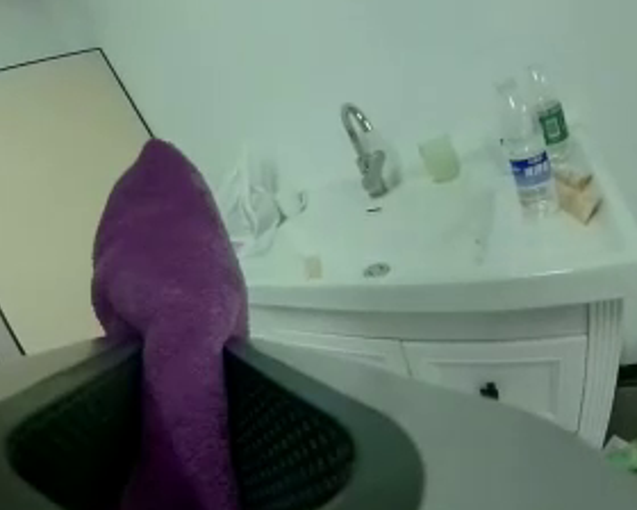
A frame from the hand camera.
From this vantage point, how far off is pixel (x=19, y=253)? Report lengths in cm. Number only. 89.6
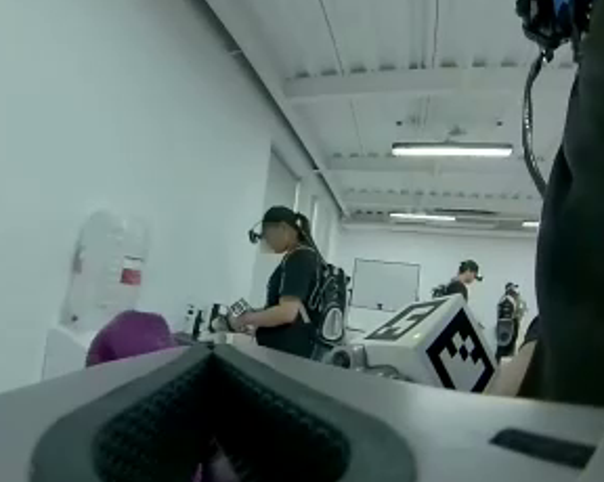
From this vantage point, how far off is the cloth seen at (x=128, y=336)? Report lengths in cm. Number only. 12.7
